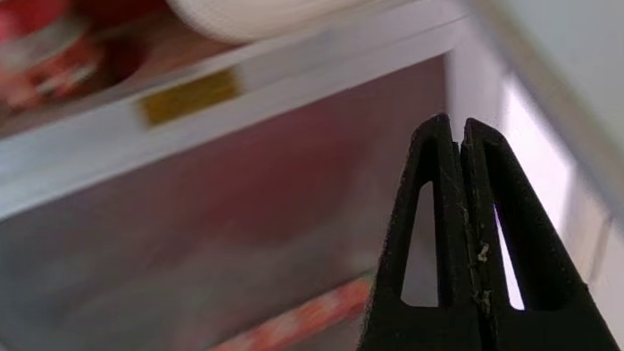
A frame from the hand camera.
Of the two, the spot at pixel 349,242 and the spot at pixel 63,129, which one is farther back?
The spot at pixel 349,242.
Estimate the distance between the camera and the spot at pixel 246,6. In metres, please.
About 0.562 m.
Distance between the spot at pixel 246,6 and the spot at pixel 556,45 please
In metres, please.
About 0.296 m.
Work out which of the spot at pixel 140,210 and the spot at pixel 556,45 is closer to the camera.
The spot at pixel 556,45.
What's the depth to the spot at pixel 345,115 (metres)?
About 0.643 m.
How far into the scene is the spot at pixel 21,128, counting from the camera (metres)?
About 0.540 m.
